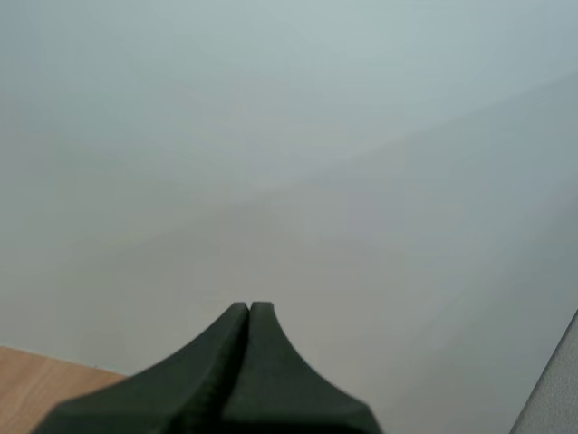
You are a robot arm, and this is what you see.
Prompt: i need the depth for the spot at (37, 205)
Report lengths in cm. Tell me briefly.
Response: Looks like 41.5cm.

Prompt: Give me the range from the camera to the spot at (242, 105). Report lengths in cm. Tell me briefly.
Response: Estimated at 38.0cm.

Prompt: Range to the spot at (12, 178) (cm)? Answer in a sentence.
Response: I'd say 40.6cm.

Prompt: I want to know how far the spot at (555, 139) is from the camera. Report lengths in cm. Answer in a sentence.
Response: The depth is 38.2cm.

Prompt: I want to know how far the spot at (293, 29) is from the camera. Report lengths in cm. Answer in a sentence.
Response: The camera is 35.9cm from the spot at (293, 29).

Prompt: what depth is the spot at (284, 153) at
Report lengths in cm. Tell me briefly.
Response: Somewhere near 39.4cm.

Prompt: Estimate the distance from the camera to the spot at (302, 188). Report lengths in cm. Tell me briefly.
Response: About 40.5cm.

